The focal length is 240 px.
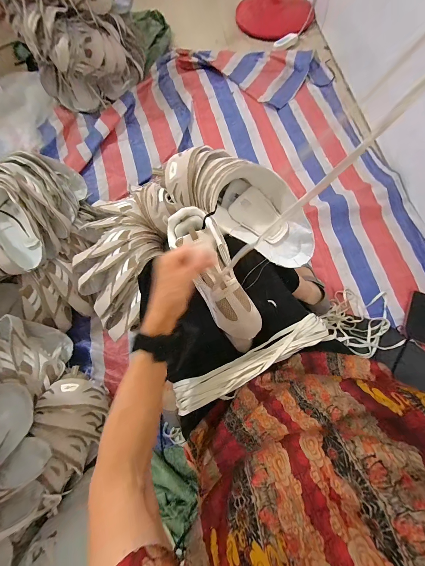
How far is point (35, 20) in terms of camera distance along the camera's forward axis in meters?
0.801

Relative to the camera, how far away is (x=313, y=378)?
0.298 meters

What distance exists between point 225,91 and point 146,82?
356mm

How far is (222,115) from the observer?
1.036m

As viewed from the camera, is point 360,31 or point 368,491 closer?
point 368,491

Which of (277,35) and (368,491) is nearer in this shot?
(368,491)

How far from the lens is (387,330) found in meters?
0.704

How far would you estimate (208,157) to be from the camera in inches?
20.83

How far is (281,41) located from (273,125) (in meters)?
0.518

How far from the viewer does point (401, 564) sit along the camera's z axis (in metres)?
0.134

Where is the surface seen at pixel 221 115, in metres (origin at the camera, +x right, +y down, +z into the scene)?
(0.040, -0.724, 1.036)

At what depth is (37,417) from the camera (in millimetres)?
526

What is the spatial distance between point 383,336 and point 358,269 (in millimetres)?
219

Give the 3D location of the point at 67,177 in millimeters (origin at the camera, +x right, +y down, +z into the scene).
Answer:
(-461, -337, 766)

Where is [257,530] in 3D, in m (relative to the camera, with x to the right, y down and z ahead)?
(0.032, 0.180, 0.174)

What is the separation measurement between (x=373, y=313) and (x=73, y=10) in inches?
55.99

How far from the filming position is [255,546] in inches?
6.49

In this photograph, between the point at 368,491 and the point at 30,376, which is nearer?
the point at 368,491

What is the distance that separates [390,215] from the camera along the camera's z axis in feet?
2.736

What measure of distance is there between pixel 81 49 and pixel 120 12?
216mm

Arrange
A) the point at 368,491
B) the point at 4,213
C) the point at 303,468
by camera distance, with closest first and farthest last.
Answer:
the point at 368,491, the point at 303,468, the point at 4,213

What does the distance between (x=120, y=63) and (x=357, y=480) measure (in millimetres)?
1305

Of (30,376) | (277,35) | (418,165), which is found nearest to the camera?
(30,376)
